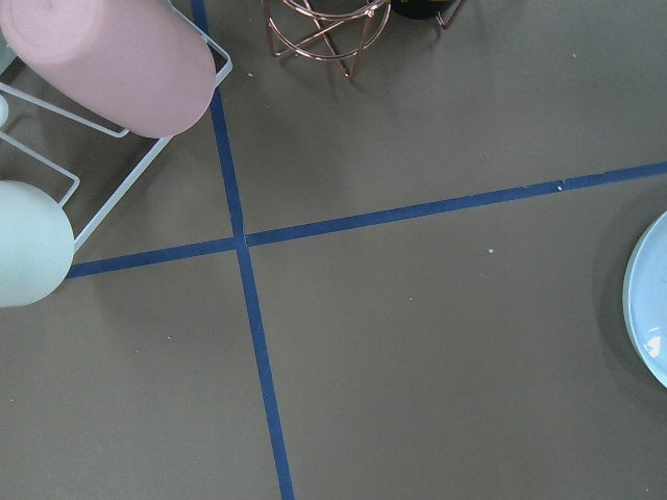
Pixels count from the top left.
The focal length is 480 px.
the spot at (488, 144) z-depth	39.4 centimetres
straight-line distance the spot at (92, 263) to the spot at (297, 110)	19.7 centimetres
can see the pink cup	Yes
